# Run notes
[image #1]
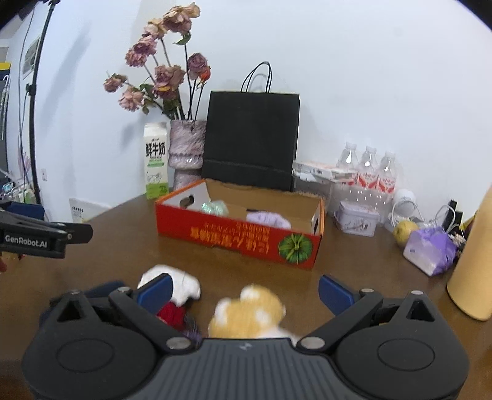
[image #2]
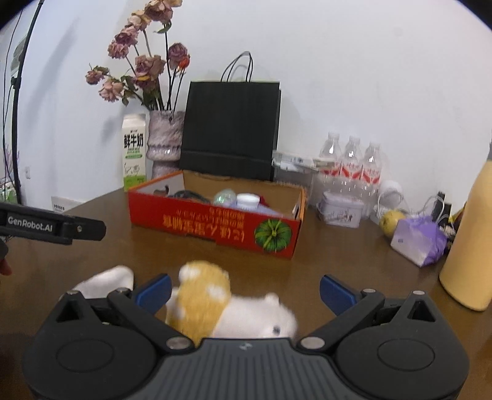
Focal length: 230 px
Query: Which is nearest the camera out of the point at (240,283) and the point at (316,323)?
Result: the point at (316,323)
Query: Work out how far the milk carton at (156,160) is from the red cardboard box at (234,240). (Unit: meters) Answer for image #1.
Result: 0.391 meters
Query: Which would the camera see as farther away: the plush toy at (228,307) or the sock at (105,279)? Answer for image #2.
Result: the sock
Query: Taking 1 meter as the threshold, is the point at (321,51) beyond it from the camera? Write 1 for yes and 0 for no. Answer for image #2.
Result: 0
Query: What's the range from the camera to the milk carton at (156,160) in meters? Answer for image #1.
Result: 0.625 meters
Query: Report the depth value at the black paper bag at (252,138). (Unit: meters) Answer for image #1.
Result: 0.569 meters
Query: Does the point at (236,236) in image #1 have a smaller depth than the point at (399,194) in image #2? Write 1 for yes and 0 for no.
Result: 1
